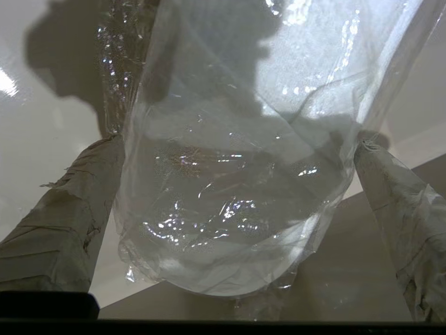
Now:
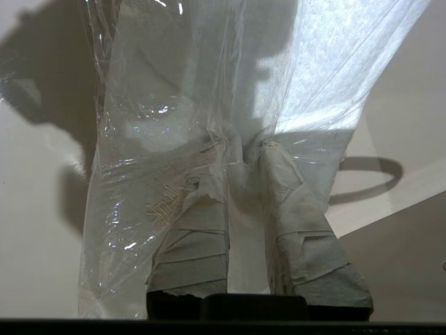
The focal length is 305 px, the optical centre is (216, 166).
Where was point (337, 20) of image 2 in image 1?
out of view
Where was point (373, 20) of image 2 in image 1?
out of view
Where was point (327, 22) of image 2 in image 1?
out of view
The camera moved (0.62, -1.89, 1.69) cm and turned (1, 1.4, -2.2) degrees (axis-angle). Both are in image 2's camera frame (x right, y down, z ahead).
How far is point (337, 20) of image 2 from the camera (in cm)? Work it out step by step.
Same point in image 1: out of view, so can't triangulate
Estimated depth ≈ 14.8 cm
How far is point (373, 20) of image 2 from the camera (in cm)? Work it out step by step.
Same point in image 1: out of view, so can't triangulate
Estimated depth ≈ 14.8 cm
